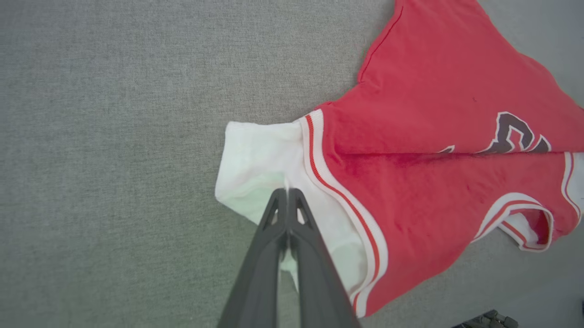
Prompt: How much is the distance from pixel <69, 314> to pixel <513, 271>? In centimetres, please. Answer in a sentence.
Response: I'd say 34.1 centimeters.

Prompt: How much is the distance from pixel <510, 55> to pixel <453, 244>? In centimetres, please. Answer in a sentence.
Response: I'd say 24.9 centimeters.

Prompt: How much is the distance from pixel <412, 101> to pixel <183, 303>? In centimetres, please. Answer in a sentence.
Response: I'd say 22.9 centimeters.

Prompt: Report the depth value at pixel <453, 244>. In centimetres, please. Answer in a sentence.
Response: The camera is 16.4 centimeters from pixel <453, 244>.

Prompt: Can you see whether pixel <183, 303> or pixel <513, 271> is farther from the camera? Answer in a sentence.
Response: Pixel <513, 271> is further away.

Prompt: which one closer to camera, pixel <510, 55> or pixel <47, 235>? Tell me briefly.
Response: Closer: pixel <47, 235>

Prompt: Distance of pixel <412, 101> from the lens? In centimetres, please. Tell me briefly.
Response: About 19.8 centimeters from the camera.

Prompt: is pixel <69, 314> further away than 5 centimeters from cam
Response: Yes

